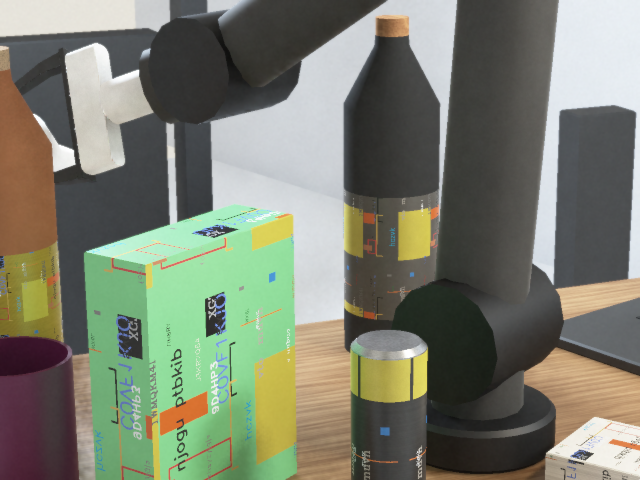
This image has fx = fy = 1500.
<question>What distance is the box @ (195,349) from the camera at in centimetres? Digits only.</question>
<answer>102.0</answer>
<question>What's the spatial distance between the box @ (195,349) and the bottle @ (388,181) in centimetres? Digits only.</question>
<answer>37.0</answer>
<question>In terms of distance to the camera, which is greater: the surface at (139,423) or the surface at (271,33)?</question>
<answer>surface at (271,33)</answer>
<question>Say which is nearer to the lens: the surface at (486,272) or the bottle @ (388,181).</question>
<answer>surface at (486,272)</answer>
